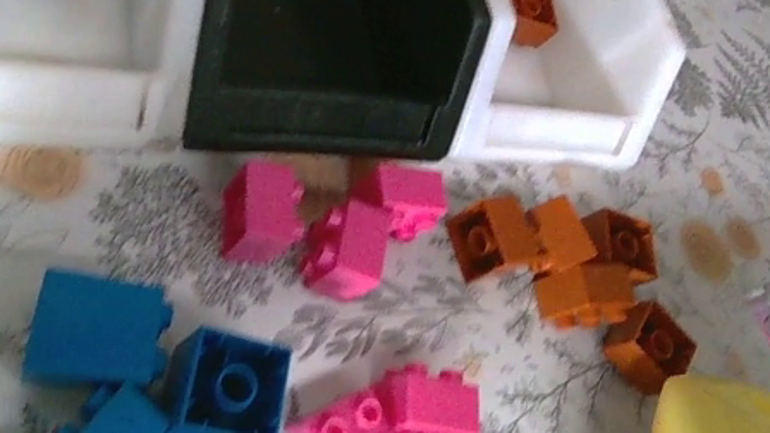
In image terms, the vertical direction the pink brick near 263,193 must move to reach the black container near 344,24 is up.
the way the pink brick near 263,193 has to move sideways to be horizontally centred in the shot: right.
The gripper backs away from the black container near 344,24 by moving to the left.
